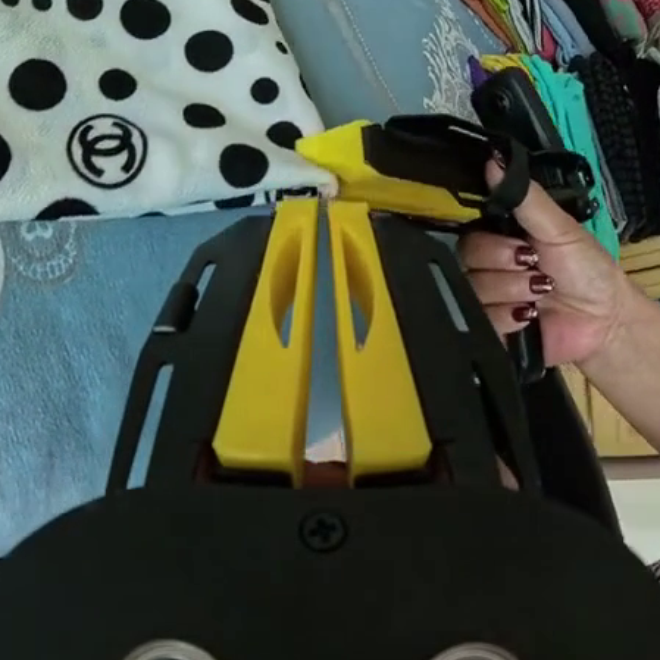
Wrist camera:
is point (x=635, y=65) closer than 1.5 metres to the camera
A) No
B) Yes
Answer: B)
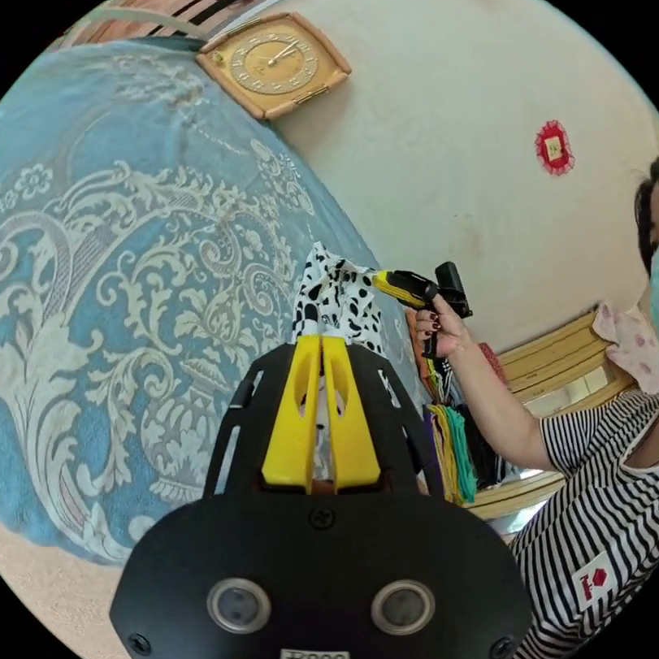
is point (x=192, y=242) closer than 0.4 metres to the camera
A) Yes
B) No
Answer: A)
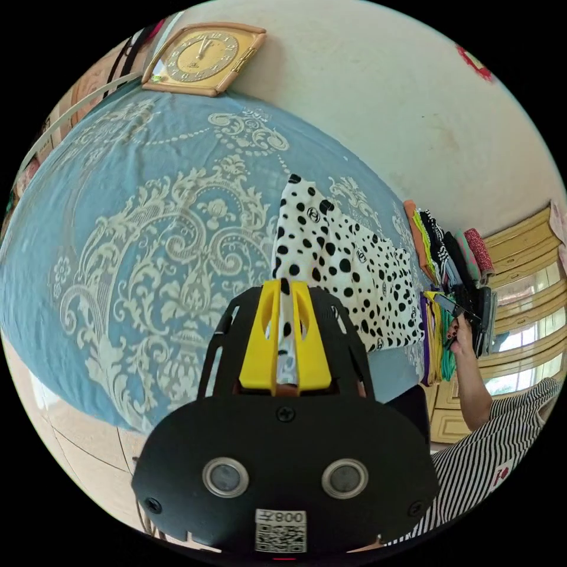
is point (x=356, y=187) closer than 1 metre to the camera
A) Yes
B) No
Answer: A)
